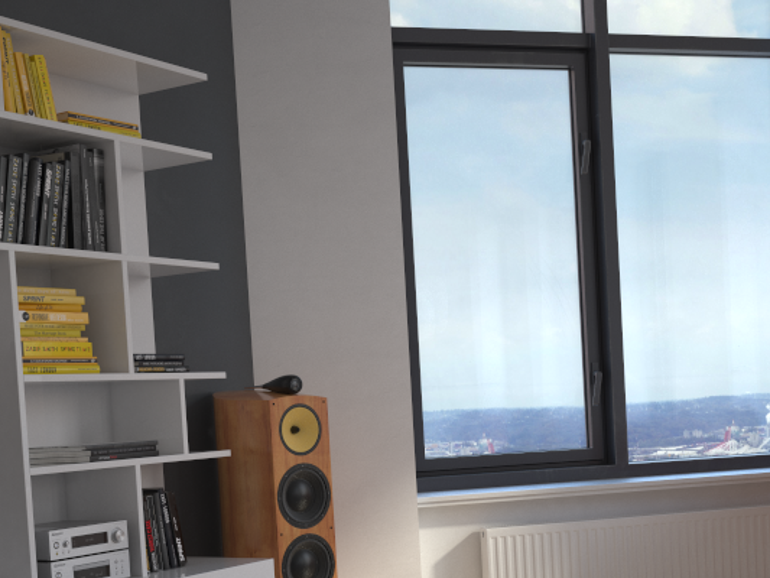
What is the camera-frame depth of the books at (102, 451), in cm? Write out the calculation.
Edge pixels: (29, 456), (157, 449)
True size across the view ≈ 38.5 cm
Size in the image = √((157 - 29)² + (456 - 449)²) = 128 px
Focal length ≈ 1280 px
Distance from the camera = focal length · true size / size in the image = 1280 · 38.5 / 128 = 385.0 cm
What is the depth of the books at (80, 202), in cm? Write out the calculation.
Edge pixels: (74, 142), (72, 247)
True size across the view ≈ 30.7 cm
Size in the image = √((74 - 72)² + (247 - 142)²) = 105 px
Distance from the camera = focal length · true size / size in the image = 1280 · 30.7 / 105 = 374.2 cm
